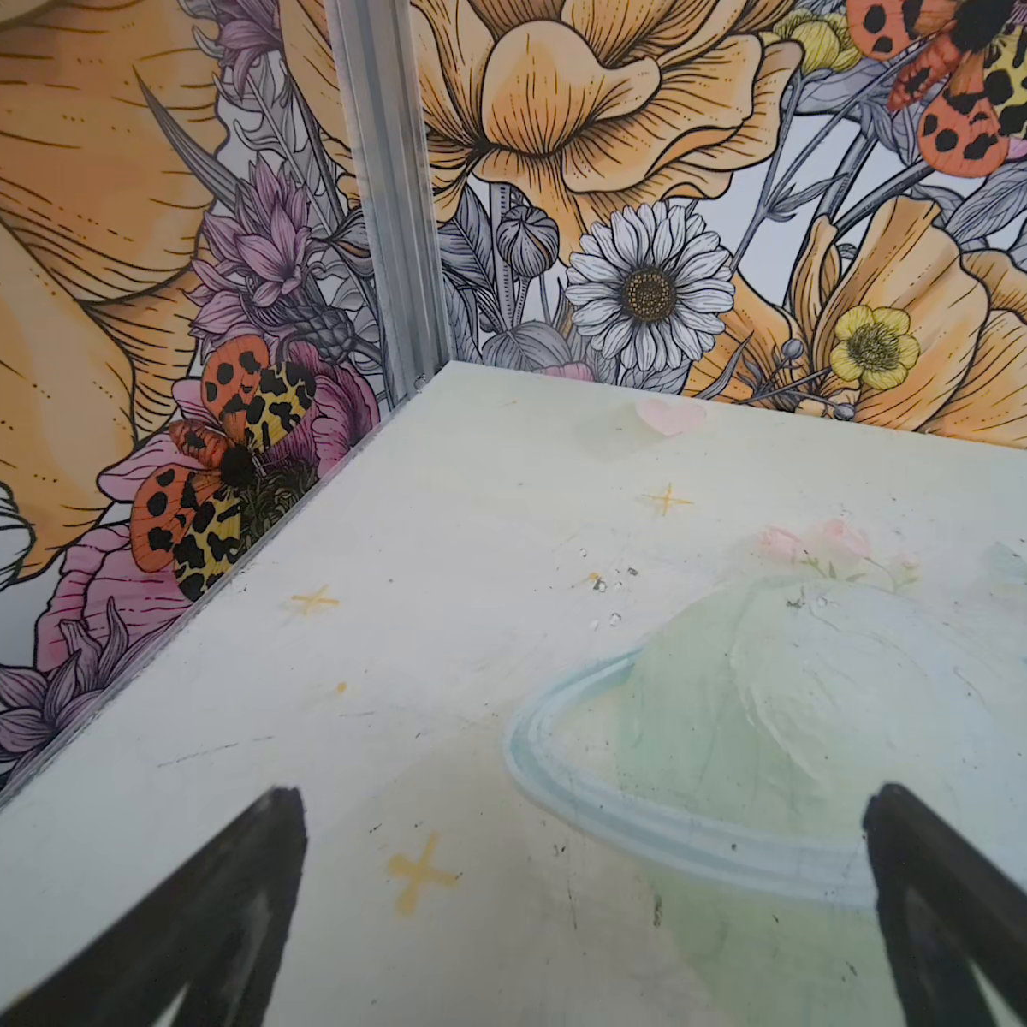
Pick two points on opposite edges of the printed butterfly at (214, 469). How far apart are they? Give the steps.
Actual span: about 12.3 cm
Edges: (170, 563), (269, 357)
Span in pixels = sqrt((269 - 170)^2 + (563 - 357)^2) = 229 px
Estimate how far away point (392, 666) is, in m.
0.248
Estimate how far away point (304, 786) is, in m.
0.209
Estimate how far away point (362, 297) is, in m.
0.430
